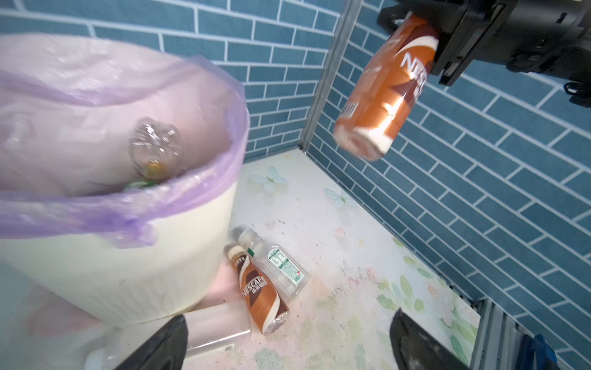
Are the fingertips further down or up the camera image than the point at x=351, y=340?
up
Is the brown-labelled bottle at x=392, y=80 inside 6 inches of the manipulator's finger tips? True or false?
false
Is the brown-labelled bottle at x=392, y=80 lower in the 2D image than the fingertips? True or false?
false
